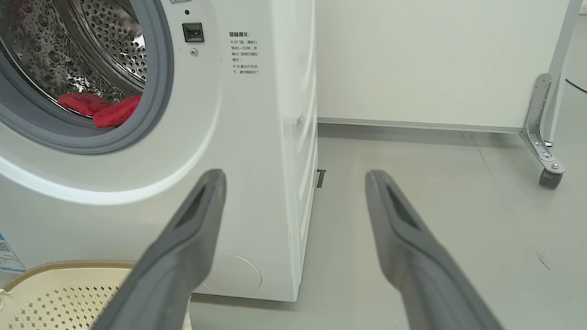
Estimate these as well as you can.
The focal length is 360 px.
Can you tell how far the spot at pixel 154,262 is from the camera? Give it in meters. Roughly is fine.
Approximately 0.07 meters.

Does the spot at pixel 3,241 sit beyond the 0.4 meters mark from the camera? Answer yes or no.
yes

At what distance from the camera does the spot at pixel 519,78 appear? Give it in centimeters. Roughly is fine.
The spot at pixel 519,78 sits about 88 centimeters away.

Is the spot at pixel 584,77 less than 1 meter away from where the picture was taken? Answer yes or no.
no

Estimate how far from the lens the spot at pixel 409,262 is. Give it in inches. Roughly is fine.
Its depth is about 3 inches.

